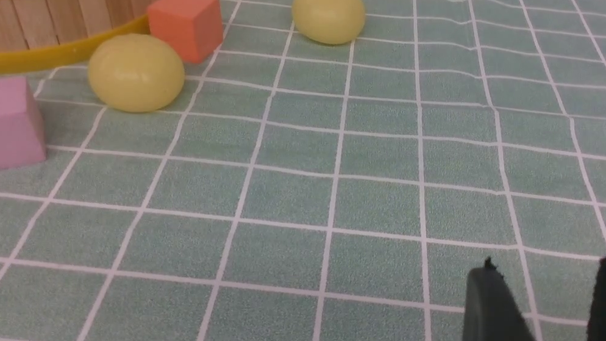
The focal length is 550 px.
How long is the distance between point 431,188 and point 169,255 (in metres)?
0.138

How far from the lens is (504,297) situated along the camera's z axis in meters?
0.096

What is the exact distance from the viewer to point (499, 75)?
369 millimetres

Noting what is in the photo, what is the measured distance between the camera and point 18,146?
0.302 metres

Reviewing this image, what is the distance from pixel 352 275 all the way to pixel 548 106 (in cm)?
18.3

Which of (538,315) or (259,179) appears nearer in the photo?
(538,315)

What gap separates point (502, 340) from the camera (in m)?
0.084

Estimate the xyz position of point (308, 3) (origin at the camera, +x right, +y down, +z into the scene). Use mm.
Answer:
(4, -121, 405)

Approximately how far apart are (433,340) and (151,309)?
12.3 centimetres

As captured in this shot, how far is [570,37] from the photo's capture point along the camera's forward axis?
40.5 cm

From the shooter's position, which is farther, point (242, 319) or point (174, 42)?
point (174, 42)

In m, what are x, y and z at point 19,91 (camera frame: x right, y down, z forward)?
(-0.152, -0.042, 0.306)

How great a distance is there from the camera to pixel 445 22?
1.419 ft

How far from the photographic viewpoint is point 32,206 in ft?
0.962

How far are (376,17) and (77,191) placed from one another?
0.267 meters

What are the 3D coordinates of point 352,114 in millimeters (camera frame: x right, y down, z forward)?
(31, -35, 346)

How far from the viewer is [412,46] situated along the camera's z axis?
40.8cm

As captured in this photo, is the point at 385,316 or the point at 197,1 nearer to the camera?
the point at 385,316

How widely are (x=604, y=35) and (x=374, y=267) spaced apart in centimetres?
28.7

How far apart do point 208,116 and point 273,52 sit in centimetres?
8.5

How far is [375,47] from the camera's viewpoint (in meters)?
0.409

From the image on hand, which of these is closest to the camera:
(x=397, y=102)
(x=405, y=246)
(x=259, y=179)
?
(x=405, y=246)

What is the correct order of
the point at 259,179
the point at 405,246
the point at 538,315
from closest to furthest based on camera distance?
the point at 538,315 → the point at 405,246 → the point at 259,179
